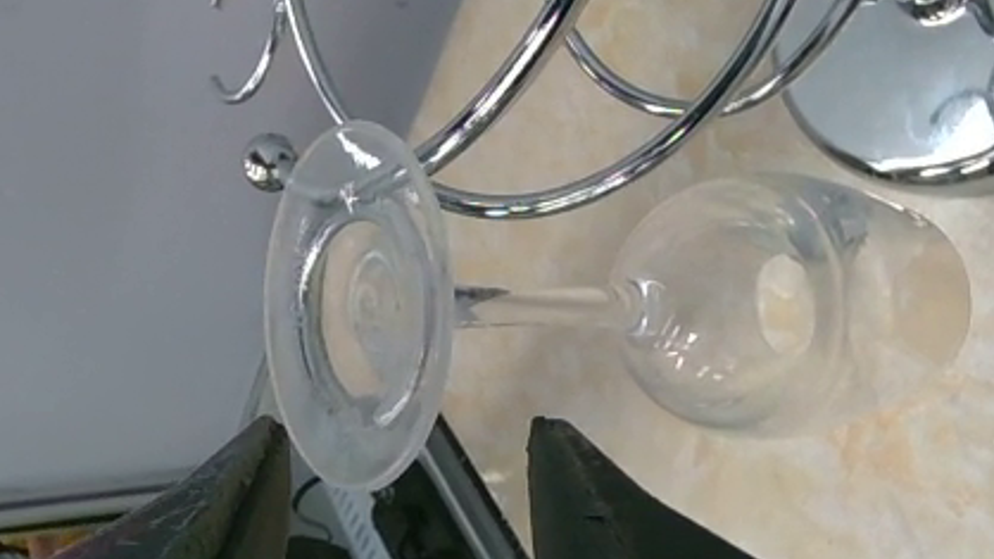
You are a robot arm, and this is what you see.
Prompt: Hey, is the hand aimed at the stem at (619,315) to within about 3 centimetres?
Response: No

